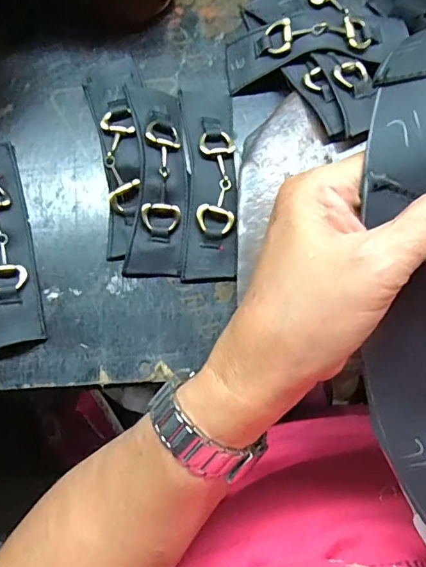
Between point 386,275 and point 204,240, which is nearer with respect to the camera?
point 386,275

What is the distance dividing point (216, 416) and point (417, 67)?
16.5 cm

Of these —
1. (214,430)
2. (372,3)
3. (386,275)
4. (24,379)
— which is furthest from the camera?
(372,3)

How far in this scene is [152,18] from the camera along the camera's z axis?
1.149ft

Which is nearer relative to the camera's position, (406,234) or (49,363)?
(406,234)

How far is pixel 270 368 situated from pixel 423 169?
0.098m

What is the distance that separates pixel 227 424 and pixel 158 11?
1.009 feet

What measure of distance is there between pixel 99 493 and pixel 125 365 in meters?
0.093

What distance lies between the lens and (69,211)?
320 mm

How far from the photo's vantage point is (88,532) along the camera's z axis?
217 millimetres

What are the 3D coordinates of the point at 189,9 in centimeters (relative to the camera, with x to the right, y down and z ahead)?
(-1.7, -20.4, 35.4)

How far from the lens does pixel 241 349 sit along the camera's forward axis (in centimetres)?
18.5

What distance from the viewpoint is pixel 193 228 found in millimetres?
311

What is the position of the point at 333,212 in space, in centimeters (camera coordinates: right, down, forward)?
(4.7, -2.7, 18.4)

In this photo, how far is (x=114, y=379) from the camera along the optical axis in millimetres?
298

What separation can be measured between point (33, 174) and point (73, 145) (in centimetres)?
3.4

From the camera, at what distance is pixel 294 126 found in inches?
12.45

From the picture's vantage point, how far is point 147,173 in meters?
0.309

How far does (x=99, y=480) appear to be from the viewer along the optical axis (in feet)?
0.732

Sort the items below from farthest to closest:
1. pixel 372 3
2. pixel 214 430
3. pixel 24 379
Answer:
pixel 372 3 > pixel 24 379 > pixel 214 430

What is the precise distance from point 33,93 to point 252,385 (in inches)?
10.82

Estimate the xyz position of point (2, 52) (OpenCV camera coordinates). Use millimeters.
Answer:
(-153, -167, 341)
